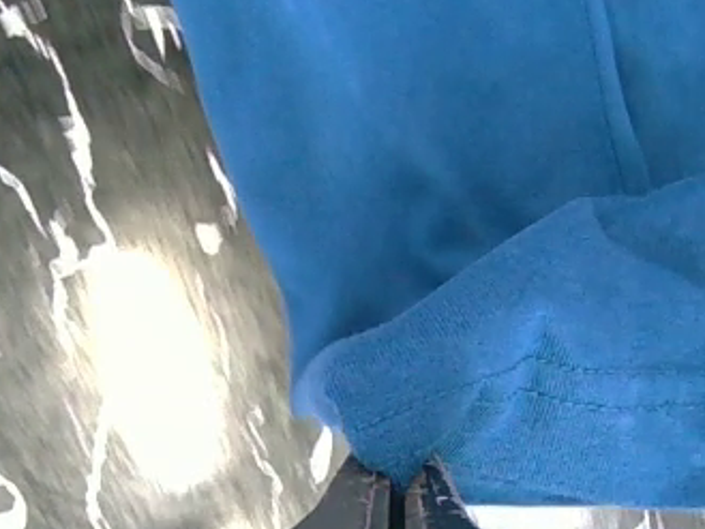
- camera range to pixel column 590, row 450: 0.14 meters
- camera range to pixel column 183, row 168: 0.24 meters
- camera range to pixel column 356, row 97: 0.24 meters
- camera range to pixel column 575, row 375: 0.14 meters
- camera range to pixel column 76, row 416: 0.25 meters
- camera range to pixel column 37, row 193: 0.24 meters
